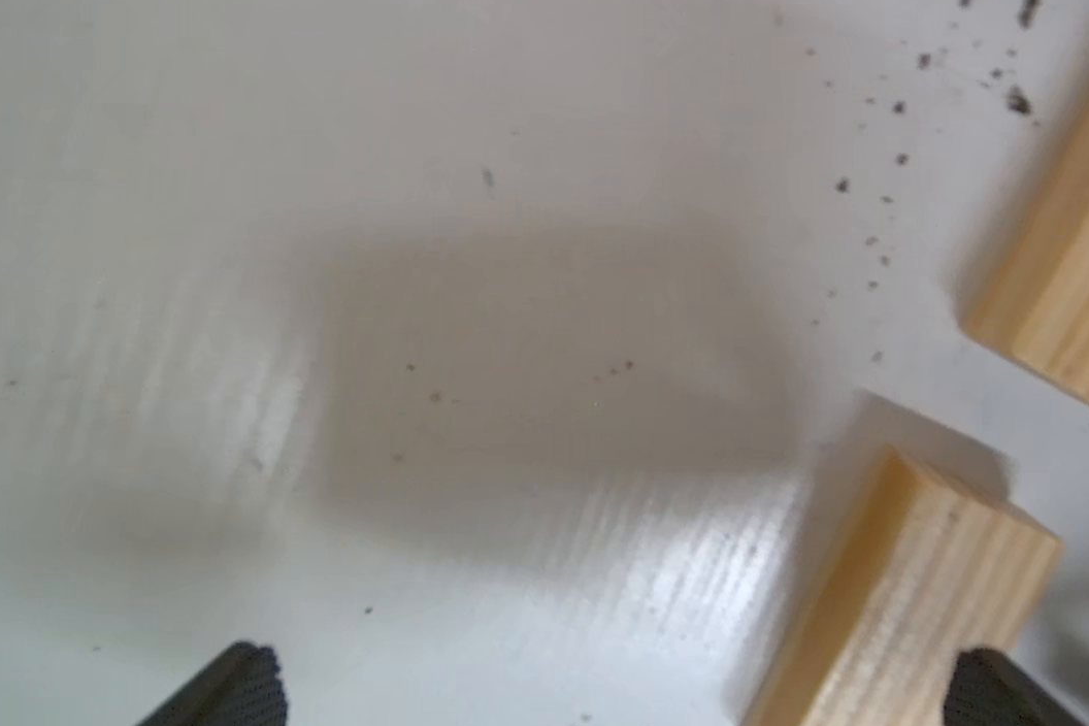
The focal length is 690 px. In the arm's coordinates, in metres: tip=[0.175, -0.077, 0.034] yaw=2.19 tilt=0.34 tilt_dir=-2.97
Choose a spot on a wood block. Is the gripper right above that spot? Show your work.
Wood block: at (933, 587)
Where the gripper would land: (596, 574)
Error right in the picture: about 0.054 m
Error up in the picture: about 0.001 m
Picture right, in the arm's axes = (cos(yaw), sin(yaw)) = (cos(2.19), sin(2.19)) = (-0.580, 0.814)
Picture up, in the arm's axes = (-sin(yaw), cos(yaw)) = (-0.814, -0.580)
Move = error right * picture right + error up * picture up = 0.054 * (-0.580, 0.814) + 0.001 * (-0.814, -0.580) = (-0.032, 0.043) m
Target = tip + move = (0.175, -0.077) + (-0.032, 0.043) = (0.143, -0.034) m
Length of the move = sqrt((-0.032)^2 + 0.043^2) = 0.054 m
Lined up (within 0.02 m)? 0.054 >= 0.02, so no
